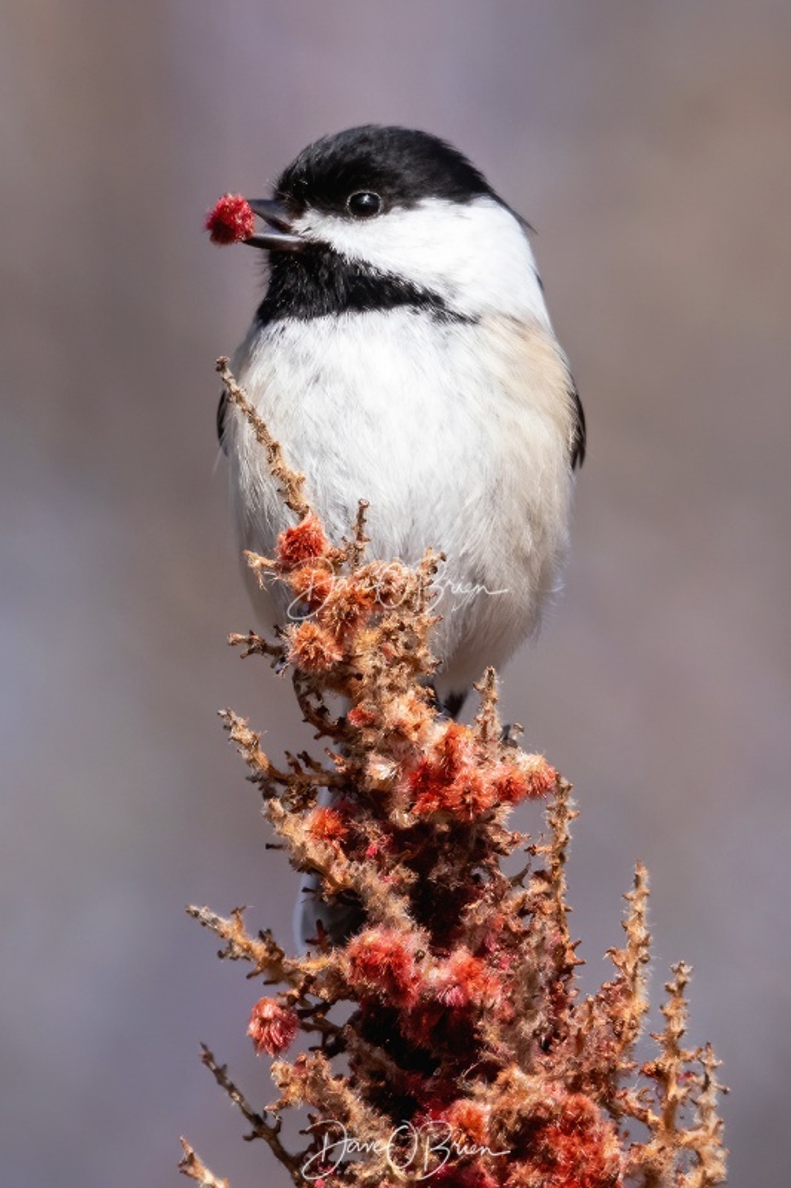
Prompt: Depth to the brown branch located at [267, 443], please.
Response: Somewhere near 27.2 centimeters.

